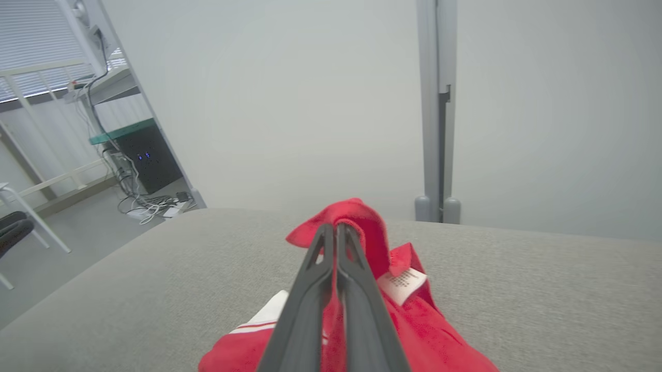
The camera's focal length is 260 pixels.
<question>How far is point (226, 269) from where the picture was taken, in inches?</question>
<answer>13.9 inches</answer>
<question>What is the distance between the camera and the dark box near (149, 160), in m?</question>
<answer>2.058 meters</answer>
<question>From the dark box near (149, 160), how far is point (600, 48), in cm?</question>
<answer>253.2 centimeters</answer>
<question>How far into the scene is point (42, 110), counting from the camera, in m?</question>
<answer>2.214 meters</answer>
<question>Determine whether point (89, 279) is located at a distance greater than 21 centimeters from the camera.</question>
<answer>yes</answer>
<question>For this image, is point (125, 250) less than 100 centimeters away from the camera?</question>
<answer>yes</answer>
